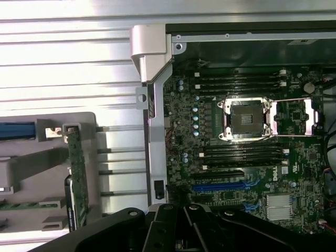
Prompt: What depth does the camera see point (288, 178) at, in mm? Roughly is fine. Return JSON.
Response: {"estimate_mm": 368}

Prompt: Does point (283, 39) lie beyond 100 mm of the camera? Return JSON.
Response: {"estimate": true}

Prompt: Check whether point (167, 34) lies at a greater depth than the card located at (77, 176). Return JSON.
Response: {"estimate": false}

